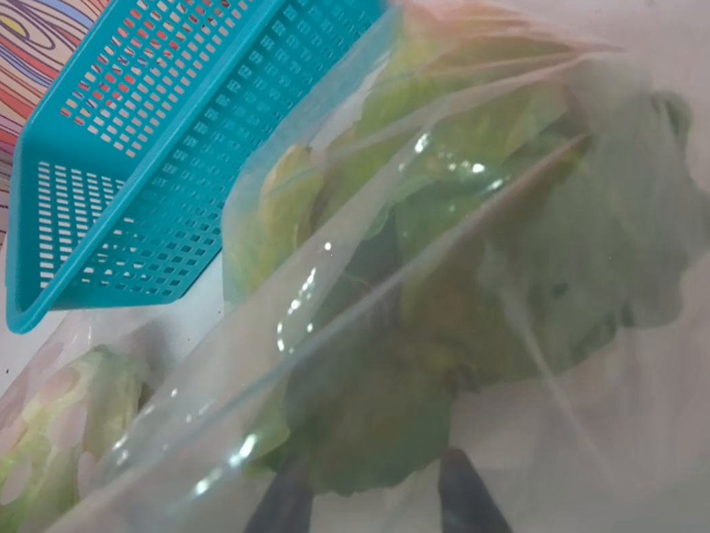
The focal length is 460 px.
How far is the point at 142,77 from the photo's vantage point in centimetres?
45.6

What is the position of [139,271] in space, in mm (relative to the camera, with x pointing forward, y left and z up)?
(336, 154, -1)

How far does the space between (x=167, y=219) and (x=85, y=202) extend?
0.178 metres

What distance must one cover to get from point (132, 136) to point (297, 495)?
1.619 ft

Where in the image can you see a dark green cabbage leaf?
[553,244]

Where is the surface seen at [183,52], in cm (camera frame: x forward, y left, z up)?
(45.7, 17.6, 20.6)

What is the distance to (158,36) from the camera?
44.3 centimetres

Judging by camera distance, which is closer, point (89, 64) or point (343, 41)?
point (343, 41)

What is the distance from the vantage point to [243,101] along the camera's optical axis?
0.926 ft

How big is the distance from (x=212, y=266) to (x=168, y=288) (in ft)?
0.120

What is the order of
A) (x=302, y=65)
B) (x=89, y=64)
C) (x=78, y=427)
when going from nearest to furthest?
1. (x=302, y=65)
2. (x=78, y=427)
3. (x=89, y=64)

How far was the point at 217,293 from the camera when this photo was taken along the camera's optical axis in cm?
37.0

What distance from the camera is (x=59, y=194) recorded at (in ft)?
1.400

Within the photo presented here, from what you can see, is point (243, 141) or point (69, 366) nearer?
point (243, 141)

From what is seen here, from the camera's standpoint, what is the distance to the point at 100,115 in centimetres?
46.4

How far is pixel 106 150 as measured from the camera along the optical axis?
48.3cm

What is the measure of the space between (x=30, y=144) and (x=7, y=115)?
349mm

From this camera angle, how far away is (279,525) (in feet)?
0.250
